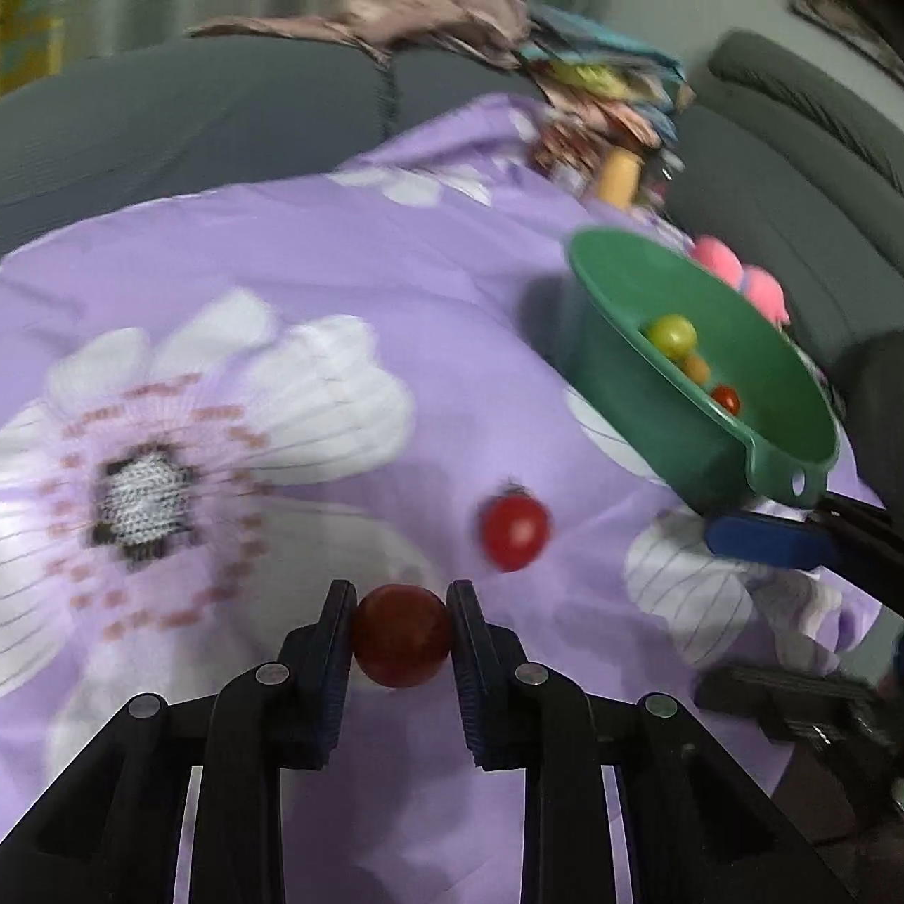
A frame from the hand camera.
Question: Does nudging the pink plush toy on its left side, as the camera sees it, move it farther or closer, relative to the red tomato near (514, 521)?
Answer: farther

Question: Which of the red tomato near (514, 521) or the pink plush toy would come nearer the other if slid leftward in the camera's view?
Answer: the pink plush toy

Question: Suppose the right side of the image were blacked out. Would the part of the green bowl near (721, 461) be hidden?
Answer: yes

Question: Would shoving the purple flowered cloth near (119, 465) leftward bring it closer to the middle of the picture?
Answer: no

